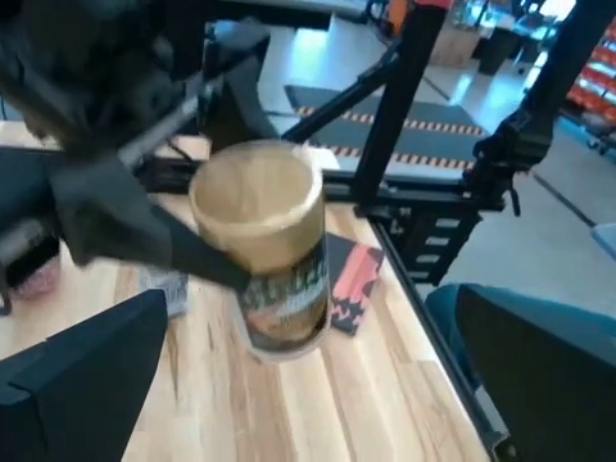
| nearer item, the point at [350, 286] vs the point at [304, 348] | The point at [304, 348] |
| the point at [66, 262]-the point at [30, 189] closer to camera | The point at [30, 189] |
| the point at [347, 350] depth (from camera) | 467 mm |
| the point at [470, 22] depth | 4241 mm |
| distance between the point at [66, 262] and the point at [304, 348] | 361 mm |
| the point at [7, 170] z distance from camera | 138 mm |
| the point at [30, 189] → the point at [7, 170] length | 11 mm |
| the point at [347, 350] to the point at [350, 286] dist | 93 mm |
